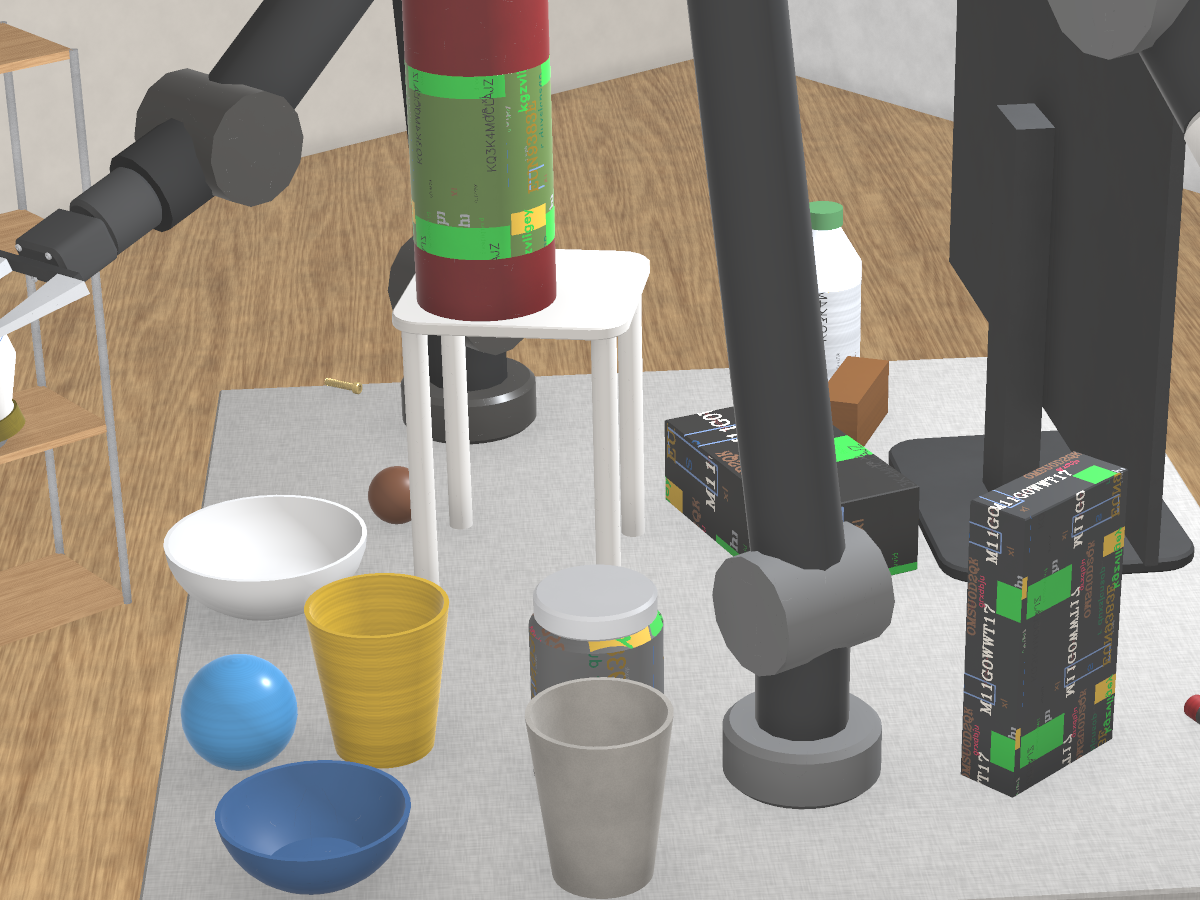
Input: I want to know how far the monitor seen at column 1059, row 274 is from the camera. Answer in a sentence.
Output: The monitor seen at column 1059, row 274 sits 1.80 m from the camera.
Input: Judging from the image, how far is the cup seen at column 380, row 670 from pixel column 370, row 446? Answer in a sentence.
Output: The distance from the cup seen at column 380, row 670 to pixel column 370, row 446 is 0.48 m.
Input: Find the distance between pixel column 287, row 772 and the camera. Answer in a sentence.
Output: Pixel column 287, row 772 lies at roughly 1.54 m from the camera.
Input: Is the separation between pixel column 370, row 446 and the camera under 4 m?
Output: Yes
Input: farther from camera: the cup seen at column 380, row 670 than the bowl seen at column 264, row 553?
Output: No
